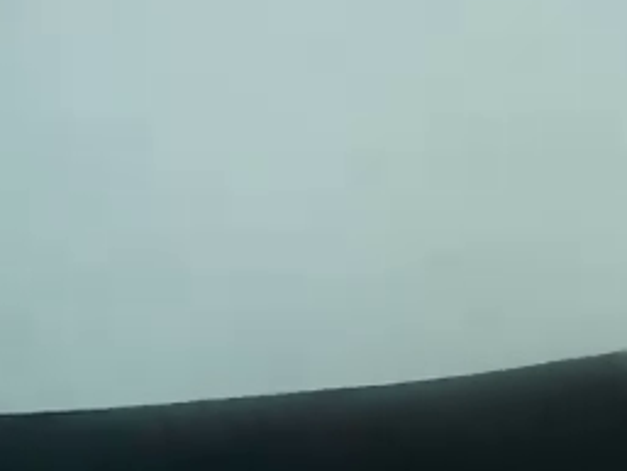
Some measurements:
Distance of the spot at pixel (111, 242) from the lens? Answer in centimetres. 43.4 centimetres
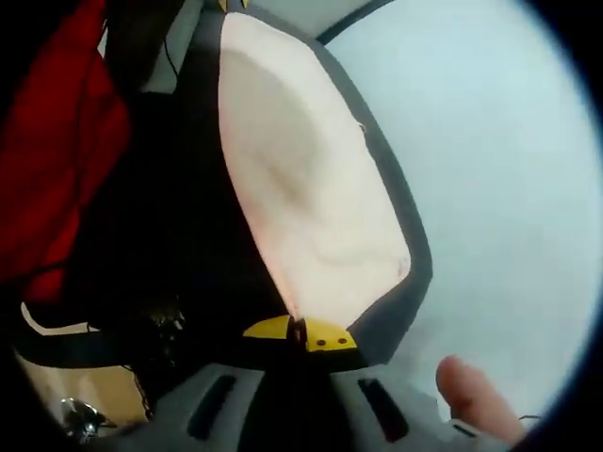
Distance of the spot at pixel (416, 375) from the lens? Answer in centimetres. 56.8 centimetres
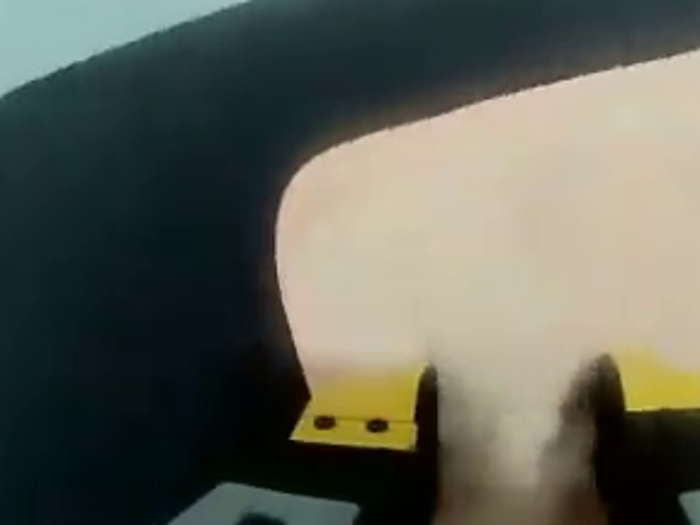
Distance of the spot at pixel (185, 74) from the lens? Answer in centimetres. 31.8 centimetres
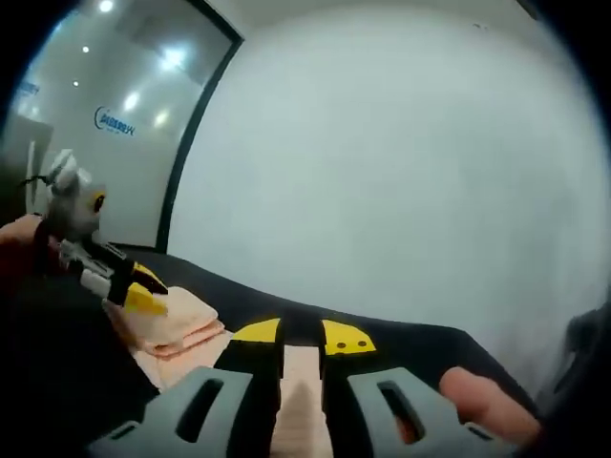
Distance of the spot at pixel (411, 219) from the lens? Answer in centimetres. 48.3 centimetres
